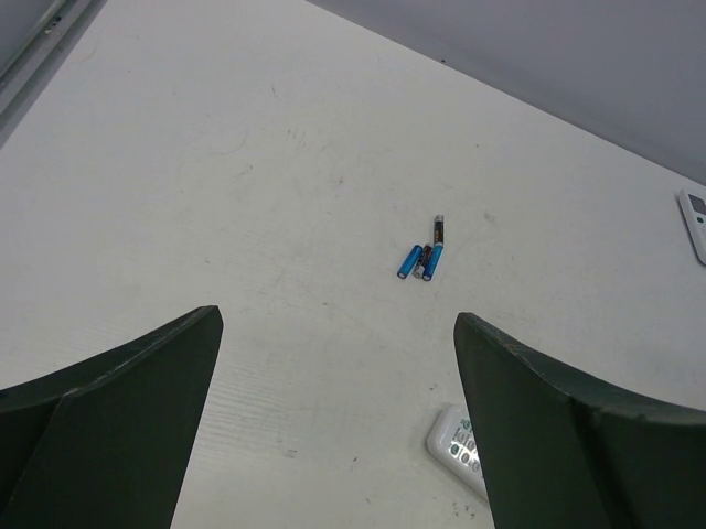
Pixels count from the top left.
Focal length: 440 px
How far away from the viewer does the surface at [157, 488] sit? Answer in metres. roughly 0.104 metres
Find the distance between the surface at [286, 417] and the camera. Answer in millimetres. roughly 342 millimetres
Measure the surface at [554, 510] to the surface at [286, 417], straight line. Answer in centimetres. roughly 28.9 centimetres
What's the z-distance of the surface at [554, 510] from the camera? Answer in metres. roughly 0.077 metres
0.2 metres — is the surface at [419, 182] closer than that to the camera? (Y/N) N
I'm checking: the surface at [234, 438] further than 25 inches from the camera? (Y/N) N
